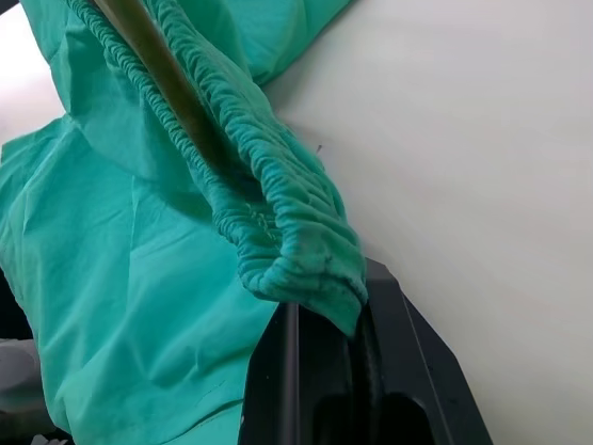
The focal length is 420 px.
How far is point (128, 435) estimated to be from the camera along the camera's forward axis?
13.0cm

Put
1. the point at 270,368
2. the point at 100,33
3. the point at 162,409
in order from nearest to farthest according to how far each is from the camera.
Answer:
1. the point at 270,368
2. the point at 100,33
3. the point at 162,409

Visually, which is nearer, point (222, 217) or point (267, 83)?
point (222, 217)

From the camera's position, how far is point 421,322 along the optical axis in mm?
68

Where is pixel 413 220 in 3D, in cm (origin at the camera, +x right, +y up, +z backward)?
(5.0, 0.1, -18.2)

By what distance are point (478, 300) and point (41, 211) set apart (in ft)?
0.72

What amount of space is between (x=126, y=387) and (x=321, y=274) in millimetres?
109

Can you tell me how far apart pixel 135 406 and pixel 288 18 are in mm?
221

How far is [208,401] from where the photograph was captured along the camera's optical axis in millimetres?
126

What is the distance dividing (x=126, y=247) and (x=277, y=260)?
0.15m

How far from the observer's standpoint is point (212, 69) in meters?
0.08

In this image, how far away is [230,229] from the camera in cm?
7.1

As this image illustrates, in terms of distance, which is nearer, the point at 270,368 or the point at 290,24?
the point at 270,368

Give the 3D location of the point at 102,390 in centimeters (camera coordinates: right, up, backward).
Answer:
(-6.5, -5.7, -13.9)

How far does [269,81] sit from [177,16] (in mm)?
188

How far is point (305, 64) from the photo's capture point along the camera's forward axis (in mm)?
267

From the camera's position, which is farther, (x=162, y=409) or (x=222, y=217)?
(x=162, y=409)

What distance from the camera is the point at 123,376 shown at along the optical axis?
14.2 centimetres

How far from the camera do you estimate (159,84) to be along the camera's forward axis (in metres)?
0.08

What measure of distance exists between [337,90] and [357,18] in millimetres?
71

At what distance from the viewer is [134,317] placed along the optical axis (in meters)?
0.15

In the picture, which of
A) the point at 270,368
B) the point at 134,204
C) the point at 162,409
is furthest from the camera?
the point at 134,204

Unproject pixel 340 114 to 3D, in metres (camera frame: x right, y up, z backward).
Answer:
(0.024, 0.059, -0.231)
